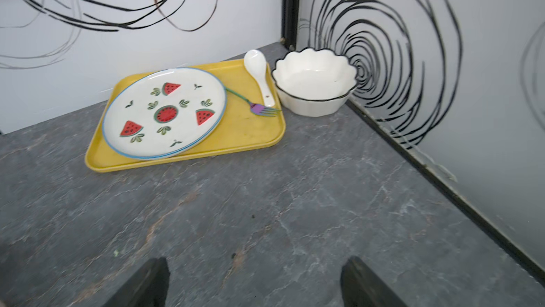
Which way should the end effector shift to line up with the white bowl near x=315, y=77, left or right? Right.
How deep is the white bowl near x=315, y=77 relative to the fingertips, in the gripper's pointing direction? 37.1 centimeters.
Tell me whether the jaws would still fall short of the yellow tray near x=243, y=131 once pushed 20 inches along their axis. No.
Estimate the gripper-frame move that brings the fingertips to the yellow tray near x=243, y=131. 1.9 centimeters left / 7.2 centimeters down / 27.0 centimeters forward.
